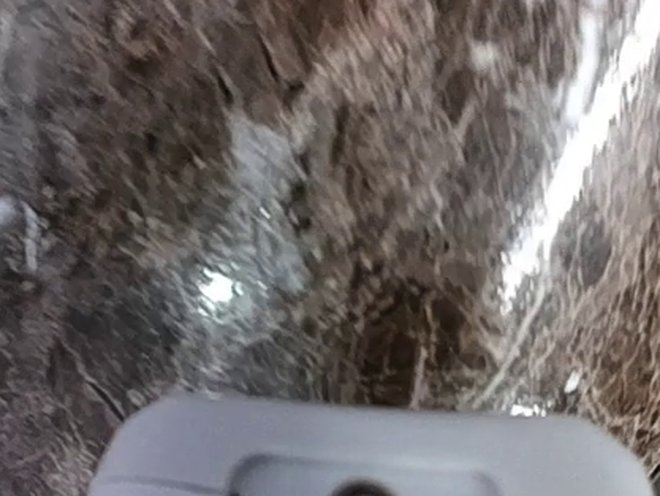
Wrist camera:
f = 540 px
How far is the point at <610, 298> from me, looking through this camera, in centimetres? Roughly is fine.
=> 11
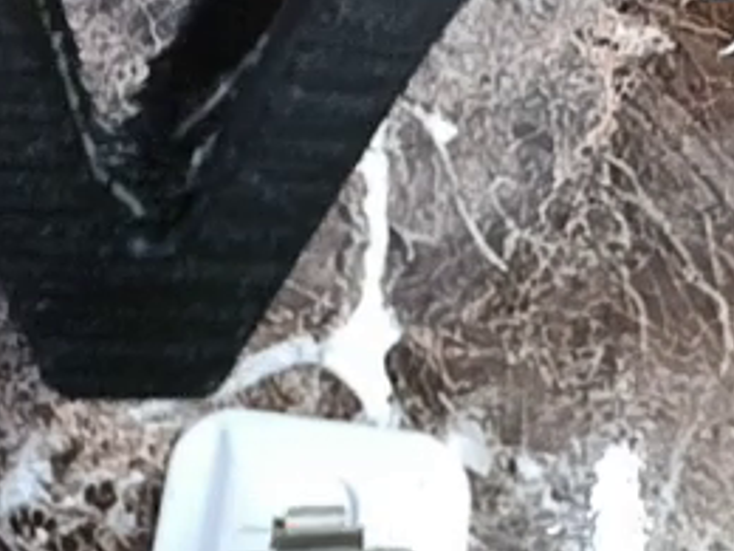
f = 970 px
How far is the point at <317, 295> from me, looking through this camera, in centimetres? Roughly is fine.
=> 19
